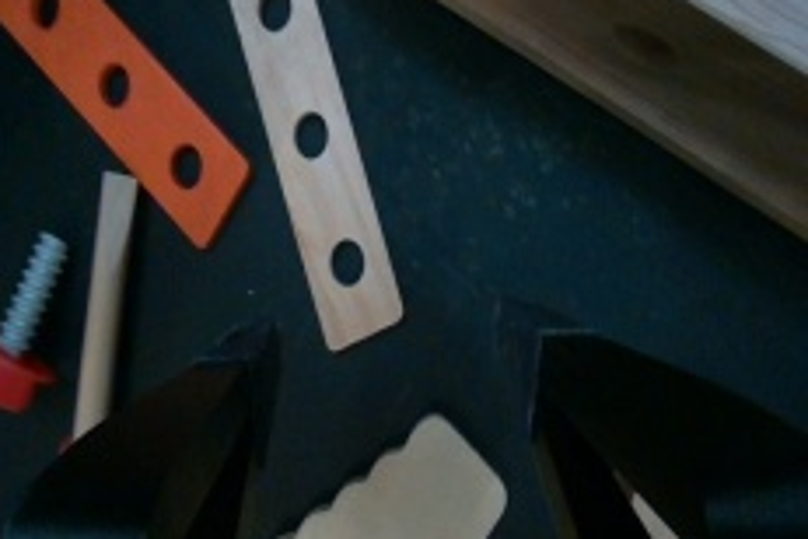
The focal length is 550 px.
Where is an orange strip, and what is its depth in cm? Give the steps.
Pixel: (138, 110)
Opposite edges: (85, 114), (151, 56)
Apparent size = √((151 - 85)² + (114 - 56)²) = 88 px
Actual size ≈ 3.0 cm
Distance = focal length × actual size / apparent size = 550 × 3.0 / 88 = 18.8 cm
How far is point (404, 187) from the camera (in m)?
0.190
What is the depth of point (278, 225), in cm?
19.6
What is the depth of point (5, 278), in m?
0.212
